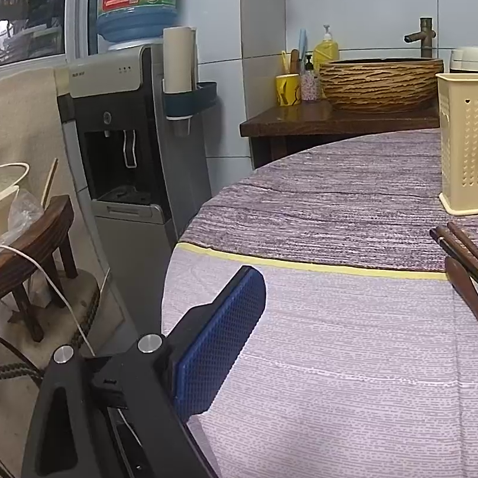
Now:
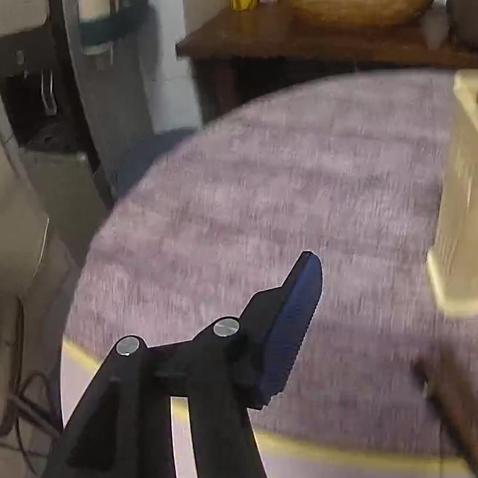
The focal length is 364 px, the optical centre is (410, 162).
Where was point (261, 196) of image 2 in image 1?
[329, 180]
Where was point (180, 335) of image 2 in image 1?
[276, 232]
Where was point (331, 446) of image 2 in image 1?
[378, 268]
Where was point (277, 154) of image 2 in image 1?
[337, 165]
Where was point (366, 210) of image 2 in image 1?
[399, 182]
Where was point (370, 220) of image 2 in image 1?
[402, 185]
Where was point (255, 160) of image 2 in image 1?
[322, 167]
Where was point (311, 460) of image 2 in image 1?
[364, 275]
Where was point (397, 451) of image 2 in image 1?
[423, 269]
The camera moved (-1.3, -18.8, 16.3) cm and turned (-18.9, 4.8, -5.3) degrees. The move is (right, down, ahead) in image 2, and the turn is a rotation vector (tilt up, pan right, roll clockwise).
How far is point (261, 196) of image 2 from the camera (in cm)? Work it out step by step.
Match in image 1: (329, 180)
Lens distortion: too large to triangulate
Estimated depth ≈ 32.8 cm
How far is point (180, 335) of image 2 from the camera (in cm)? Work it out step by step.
Match in image 1: (276, 232)
Lens distortion: too large to triangulate
Estimated depth ≈ 20.3 cm
